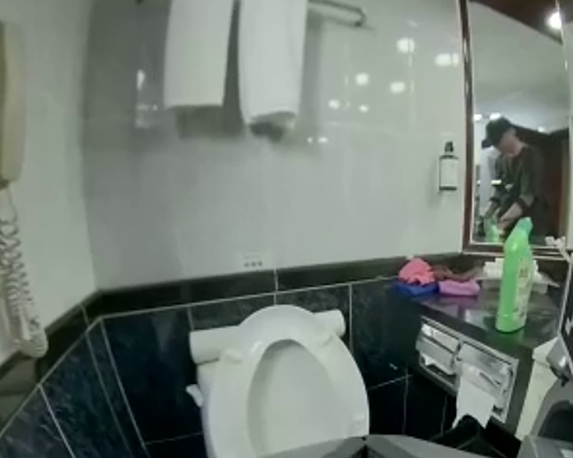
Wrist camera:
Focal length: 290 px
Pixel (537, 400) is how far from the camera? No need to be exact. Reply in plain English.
Along the camera's viewing axis, pixel (537, 400) is 0.35 meters out.

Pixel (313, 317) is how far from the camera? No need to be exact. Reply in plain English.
Along the camera's viewing axis, pixel (313, 317) is 0.61 meters out.

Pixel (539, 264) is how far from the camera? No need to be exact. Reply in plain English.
Along the camera's viewing axis, pixel (539, 264) is 0.78 meters out.

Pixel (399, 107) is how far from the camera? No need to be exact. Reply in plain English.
Along the camera's viewing axis, pixel (399, 107) is 0.87 meters out.

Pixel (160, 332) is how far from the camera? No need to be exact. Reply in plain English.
Along the camera's viewing axis, pixel (160, 332) is 0.73 meters out.

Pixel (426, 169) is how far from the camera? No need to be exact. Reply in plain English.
Along the camera's viewing axis, pixel (426, 169) is 0.90 meters out.

